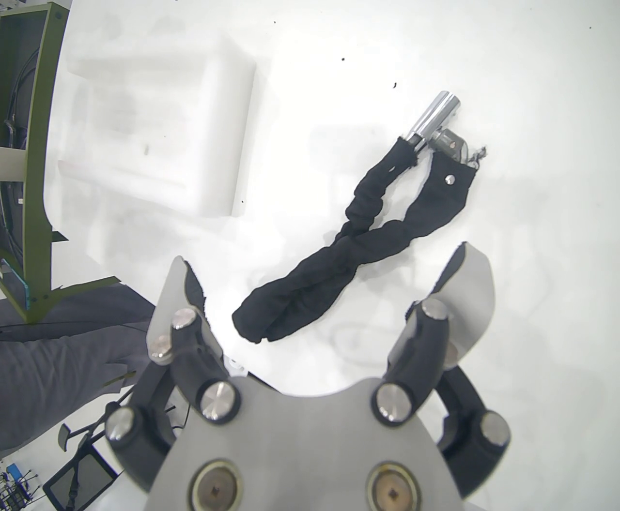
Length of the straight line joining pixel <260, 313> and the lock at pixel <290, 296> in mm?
31 mm
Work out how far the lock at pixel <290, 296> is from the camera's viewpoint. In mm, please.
210 mm
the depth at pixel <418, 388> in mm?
62 mm
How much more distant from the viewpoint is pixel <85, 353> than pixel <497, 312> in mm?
489 mm
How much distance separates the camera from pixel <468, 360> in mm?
196 mm
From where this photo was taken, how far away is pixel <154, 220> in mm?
299 mm
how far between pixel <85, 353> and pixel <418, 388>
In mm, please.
997 mm
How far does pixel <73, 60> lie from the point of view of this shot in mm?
241 mm
